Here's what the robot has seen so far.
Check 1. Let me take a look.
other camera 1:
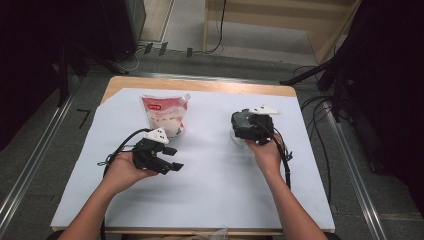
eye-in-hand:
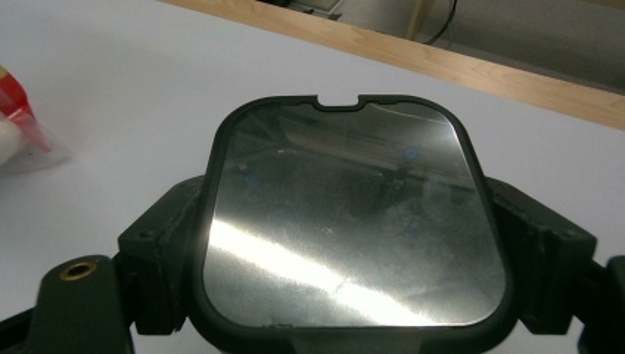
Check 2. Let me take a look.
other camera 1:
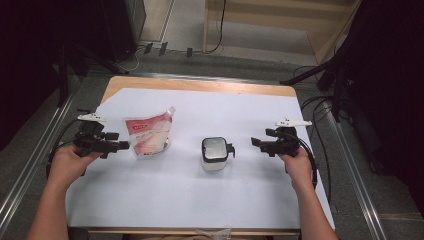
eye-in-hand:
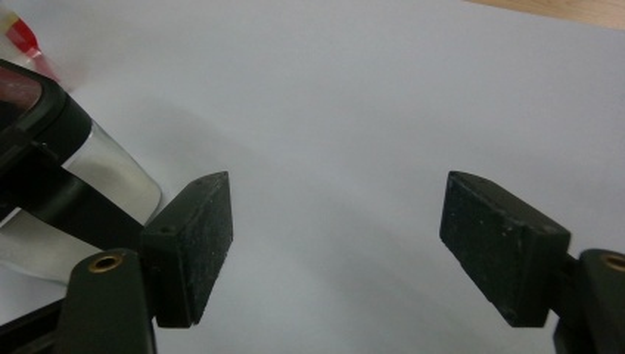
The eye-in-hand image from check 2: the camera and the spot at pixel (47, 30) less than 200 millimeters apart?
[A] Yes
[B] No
[B]
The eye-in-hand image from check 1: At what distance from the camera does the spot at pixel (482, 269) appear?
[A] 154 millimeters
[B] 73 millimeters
[B]
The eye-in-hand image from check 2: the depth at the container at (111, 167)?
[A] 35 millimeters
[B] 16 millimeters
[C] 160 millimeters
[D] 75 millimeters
[C]
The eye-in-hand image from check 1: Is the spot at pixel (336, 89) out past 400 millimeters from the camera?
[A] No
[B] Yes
[A]
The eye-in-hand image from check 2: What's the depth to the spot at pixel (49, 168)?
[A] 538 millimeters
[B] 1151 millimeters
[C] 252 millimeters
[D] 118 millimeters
[D]
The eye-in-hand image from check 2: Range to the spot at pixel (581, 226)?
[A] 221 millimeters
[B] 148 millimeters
[B]
